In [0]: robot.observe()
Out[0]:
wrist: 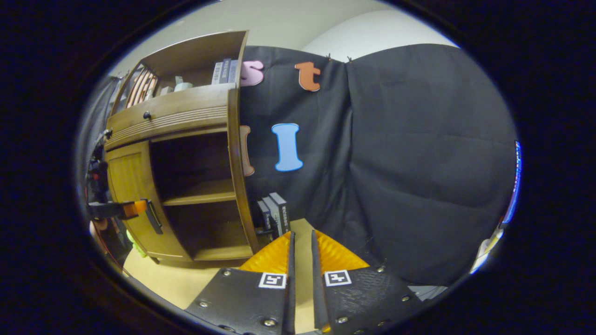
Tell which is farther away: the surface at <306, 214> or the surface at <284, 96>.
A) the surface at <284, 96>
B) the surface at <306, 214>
B
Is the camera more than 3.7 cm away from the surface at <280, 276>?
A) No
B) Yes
B
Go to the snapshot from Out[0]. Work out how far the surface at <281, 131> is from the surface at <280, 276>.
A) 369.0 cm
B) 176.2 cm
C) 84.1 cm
C
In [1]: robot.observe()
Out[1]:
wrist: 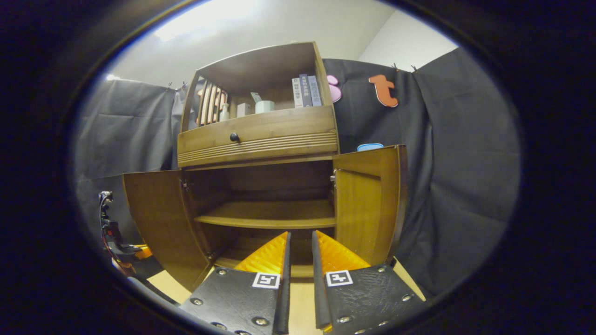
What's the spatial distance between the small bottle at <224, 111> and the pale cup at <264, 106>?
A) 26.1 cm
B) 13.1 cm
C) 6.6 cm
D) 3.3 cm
A
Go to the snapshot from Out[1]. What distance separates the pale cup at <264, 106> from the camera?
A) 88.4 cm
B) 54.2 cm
B
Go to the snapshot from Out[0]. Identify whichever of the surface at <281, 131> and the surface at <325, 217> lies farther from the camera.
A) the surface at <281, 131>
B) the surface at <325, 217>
B
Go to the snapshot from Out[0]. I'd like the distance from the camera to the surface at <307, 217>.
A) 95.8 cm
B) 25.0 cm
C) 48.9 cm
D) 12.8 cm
A
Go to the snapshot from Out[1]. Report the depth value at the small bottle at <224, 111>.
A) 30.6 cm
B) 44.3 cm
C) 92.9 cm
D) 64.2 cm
D
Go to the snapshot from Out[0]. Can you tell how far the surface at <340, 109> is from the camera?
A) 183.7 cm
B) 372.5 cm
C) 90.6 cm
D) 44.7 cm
C
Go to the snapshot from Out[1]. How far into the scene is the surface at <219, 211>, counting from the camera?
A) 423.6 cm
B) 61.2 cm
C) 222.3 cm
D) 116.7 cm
B
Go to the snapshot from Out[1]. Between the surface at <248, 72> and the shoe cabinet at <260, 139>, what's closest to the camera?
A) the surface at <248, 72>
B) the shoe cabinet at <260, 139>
B
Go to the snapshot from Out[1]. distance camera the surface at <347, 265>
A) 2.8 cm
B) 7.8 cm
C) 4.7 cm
B
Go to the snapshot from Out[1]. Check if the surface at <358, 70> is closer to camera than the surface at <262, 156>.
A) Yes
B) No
B
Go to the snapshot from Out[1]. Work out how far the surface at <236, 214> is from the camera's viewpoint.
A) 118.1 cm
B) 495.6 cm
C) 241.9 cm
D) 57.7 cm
D
